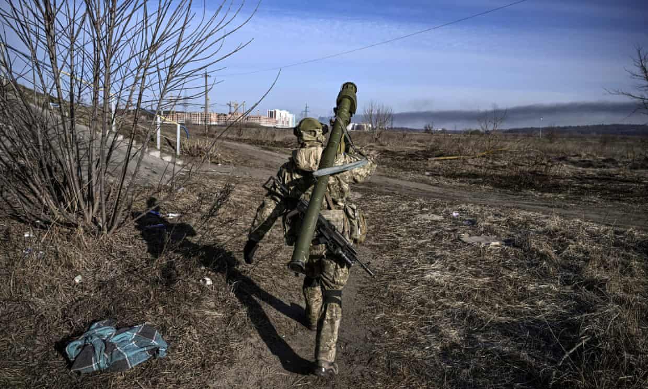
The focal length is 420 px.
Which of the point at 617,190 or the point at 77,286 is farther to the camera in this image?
the point at 617,190

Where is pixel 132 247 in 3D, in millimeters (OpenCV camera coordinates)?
(-2222, 611, 4910)

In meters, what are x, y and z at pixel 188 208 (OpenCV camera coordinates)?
(-2.29, 0.23, 7.14)

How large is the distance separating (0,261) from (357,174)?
137 inches

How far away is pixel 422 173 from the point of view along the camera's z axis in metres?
16.5

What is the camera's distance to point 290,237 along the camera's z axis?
3709 mm

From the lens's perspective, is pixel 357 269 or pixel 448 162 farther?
pixel 448 162

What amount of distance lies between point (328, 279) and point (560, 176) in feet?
49.5

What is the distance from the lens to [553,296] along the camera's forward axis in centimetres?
458

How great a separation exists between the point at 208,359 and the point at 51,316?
4.41ft

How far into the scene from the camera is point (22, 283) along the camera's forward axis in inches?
145

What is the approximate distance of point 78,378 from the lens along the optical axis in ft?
9.42

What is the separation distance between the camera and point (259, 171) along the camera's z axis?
545 inches

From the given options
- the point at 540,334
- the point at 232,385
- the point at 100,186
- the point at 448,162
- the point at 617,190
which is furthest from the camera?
the point at 448,162

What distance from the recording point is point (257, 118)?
27.4 feet

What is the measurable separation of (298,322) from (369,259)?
89.9 inches

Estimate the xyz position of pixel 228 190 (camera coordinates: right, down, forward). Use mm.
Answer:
(-1910, -89, 8453)

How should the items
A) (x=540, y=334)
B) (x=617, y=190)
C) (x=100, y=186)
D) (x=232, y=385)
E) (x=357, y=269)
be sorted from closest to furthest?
(x=232, y=385) < (x=540, y=334) < (x=100, y=186) < (x=357, y=269) < (x=617, y=190)

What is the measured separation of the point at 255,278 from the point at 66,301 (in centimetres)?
196

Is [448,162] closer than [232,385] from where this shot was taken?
No

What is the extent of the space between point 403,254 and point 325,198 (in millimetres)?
3212

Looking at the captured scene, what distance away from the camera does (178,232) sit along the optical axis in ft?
19.6

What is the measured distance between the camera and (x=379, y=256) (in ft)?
20.7
